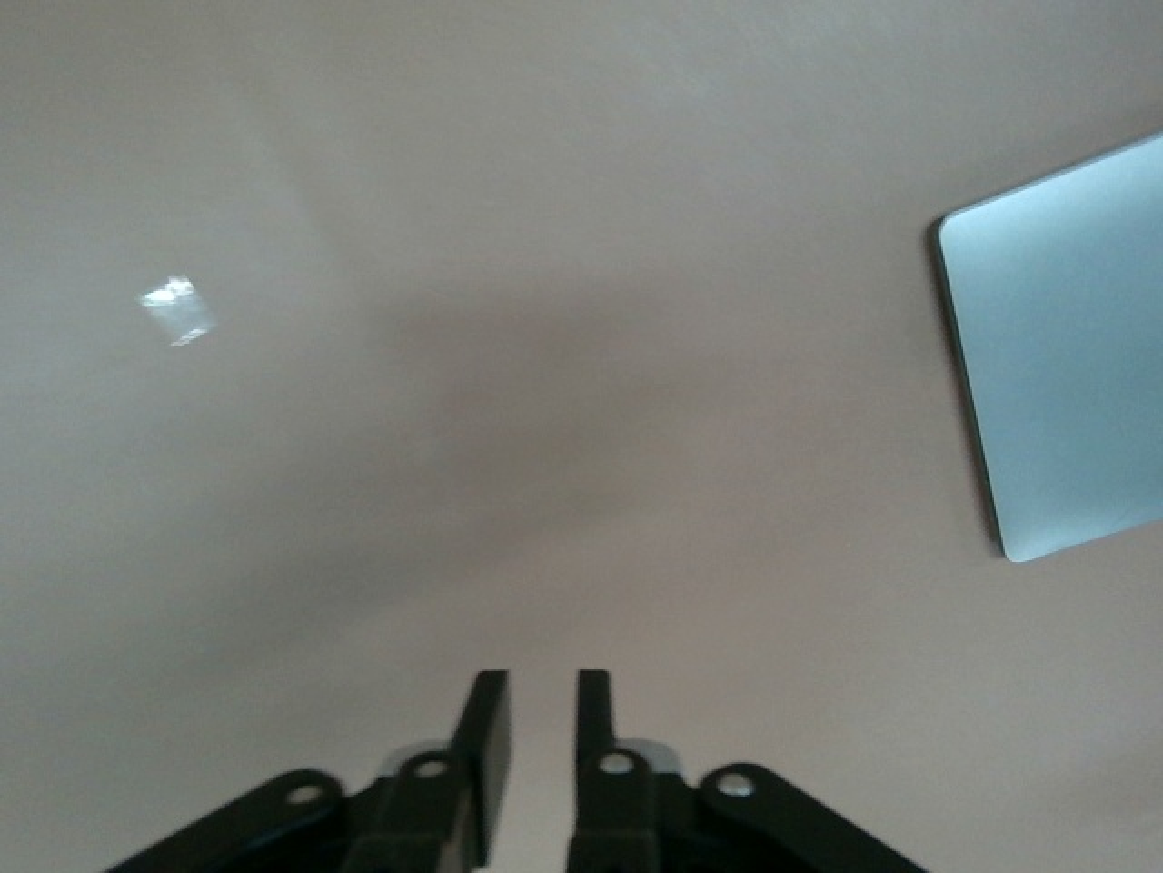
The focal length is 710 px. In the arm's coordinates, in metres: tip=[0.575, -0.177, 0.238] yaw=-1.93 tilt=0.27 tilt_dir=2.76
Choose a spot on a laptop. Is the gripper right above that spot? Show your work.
Laptop: at (1051, 264)
Spot straight below the gripper: (569, 404)
Gap right in the picture ≈ 0.247 m
Gap up in the picture ≈ 0.073 m
Picture right, in the arm's axes = (cos(yaw), sin(yaw)) = (cos(-1.93), sin(-1.93)) = (-0.352, -0.936)
Picture up, in the arm's axes = (-sin(yaw), cos(yaw)) = (0.936, -0.352)
Move = gap right × picture right + gap up × picture up = 0.247 × (-0.352, -0.936) + 0.073 × (0.936, -0.352) = (-0.019, -0.257) m
New position = tip + move = (0.575, -0.177) + (-0.019, -0.257) = (0.556, -0.434) m
Distance to move = √((-0.019)² + (-0.257)²) = 0.258 m
Lined up (within 0.02 m)? 0.258 ≥ 0.02, so no
